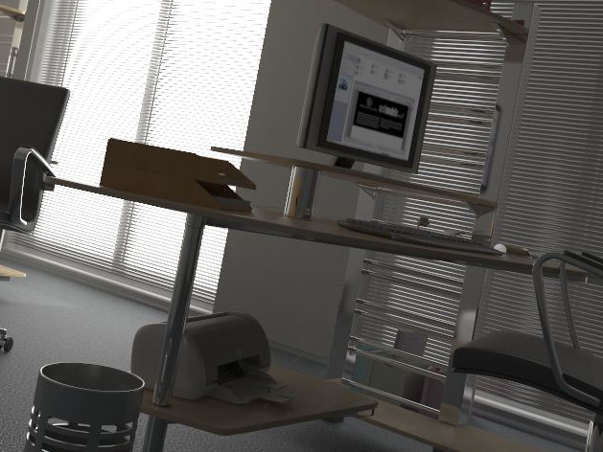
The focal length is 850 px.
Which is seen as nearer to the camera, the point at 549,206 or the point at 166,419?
the point at 166,419

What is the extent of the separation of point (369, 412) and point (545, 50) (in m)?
2.09

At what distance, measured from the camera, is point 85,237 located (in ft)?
17.7

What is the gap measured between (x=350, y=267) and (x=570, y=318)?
3.44ft

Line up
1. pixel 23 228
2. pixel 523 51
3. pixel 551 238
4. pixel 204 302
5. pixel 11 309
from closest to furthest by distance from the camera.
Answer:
pixel 523 51
pixel 23 228
pixel 551 238
pixel 11 309
pixel 204 302

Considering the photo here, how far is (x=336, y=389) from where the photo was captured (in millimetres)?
2407

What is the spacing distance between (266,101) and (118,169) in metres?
2.62

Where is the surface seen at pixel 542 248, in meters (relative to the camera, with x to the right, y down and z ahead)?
(1.03, 0.10, 3.67)

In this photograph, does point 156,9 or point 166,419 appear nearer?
point 166,419

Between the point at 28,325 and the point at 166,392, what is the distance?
6.92 feet

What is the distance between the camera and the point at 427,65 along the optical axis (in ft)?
9.08

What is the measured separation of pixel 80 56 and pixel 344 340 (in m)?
3.49

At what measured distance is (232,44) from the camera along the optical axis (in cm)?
483

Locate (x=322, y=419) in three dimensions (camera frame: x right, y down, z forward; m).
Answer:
(0.08, 0.71, 3.15)

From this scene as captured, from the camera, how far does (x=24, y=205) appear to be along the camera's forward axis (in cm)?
336

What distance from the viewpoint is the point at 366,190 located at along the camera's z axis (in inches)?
120

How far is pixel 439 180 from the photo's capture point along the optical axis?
398 cm

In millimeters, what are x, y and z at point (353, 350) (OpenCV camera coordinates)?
(189, 451, 3138)

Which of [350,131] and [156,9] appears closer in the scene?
[350,131]

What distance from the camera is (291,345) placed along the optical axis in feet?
14.2

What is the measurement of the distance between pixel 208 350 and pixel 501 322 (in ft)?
6.73

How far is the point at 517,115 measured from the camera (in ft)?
9.29

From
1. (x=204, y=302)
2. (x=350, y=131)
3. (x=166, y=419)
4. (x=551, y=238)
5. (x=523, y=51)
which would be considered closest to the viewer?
(x=166, y=419)
